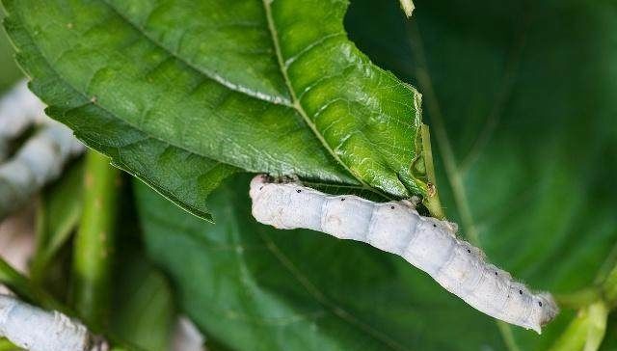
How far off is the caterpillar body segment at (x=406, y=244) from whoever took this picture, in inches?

About 9.1 in.

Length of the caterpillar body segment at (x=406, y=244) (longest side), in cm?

Roughly 6.5 cm at its longest.

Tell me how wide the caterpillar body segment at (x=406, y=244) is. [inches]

Maybe 0.3 in.

